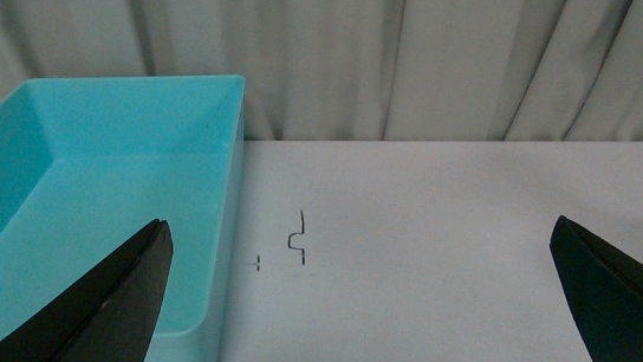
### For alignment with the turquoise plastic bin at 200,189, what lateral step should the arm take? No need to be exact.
It comes to 126mm to the left.

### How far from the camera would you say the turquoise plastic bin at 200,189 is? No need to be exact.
Approximately 500mm.

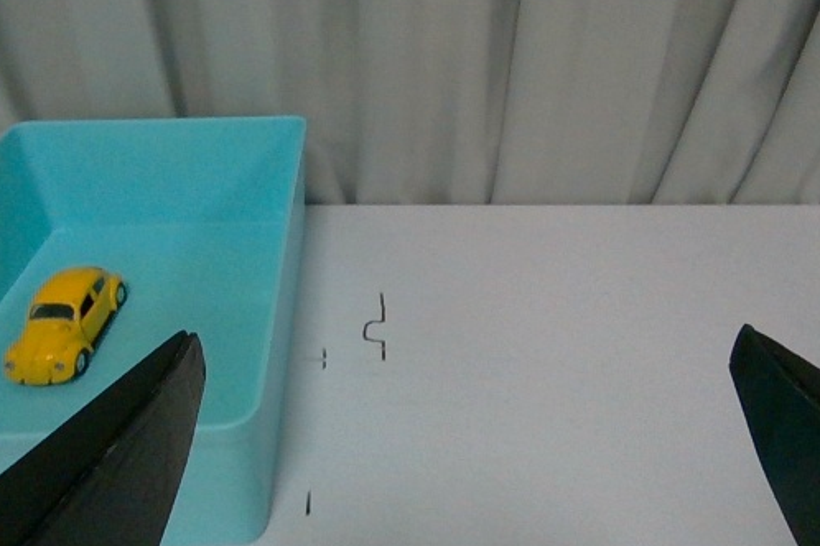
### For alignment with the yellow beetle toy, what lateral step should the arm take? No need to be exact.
It comes to 219mm to the left.

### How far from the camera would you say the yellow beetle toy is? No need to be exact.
Approximately 415mm.

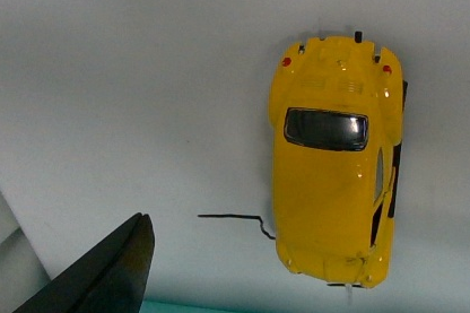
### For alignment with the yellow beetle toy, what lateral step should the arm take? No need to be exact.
It comes to 6mm to the right.

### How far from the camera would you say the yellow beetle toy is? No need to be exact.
Approximately 139mm.

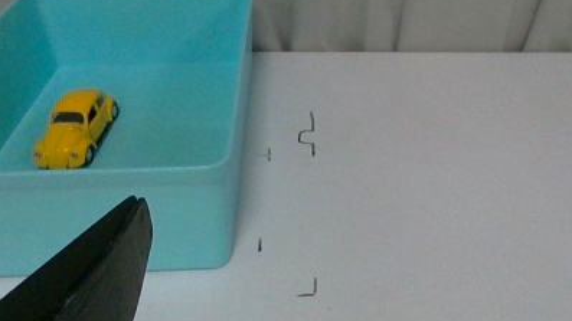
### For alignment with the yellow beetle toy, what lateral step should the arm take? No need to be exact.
It comes to 216mm to the left.

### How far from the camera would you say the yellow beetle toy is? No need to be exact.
Approximately 491mm.

